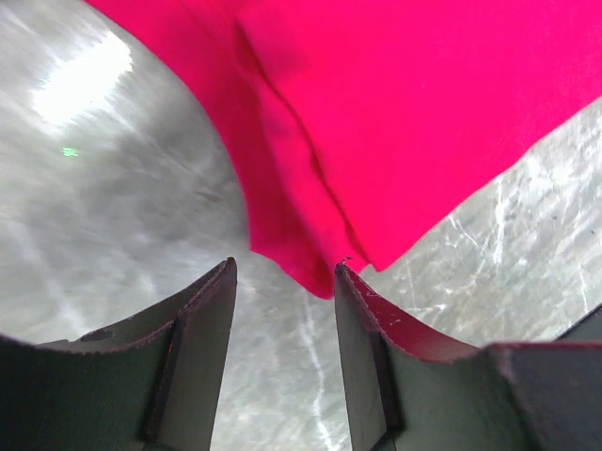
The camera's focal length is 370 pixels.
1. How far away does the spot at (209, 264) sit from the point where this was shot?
17.7 centimetres.
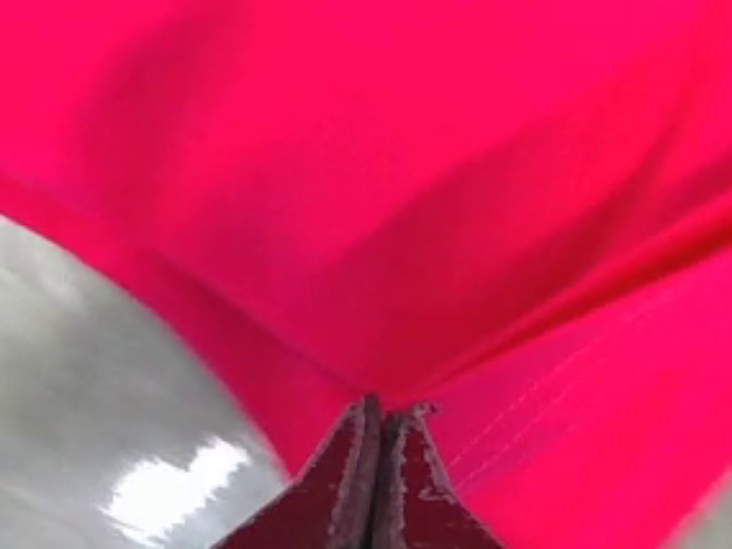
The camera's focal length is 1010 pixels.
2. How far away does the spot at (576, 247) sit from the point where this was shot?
20.6 centimetres.
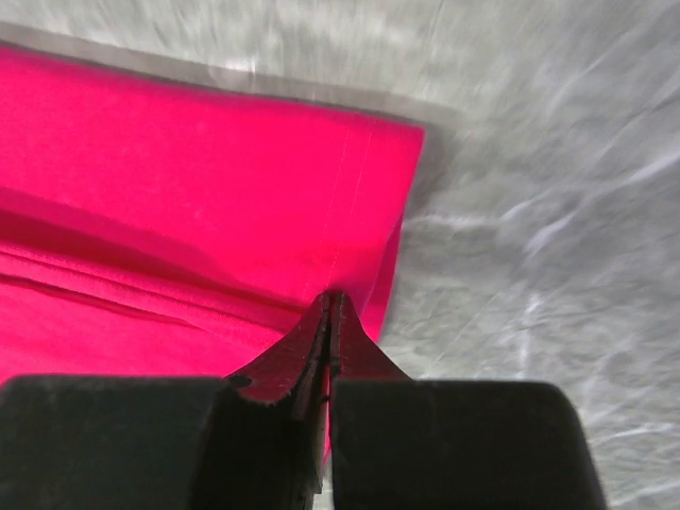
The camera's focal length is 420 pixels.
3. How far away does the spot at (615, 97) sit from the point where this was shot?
12.6 centimetres.
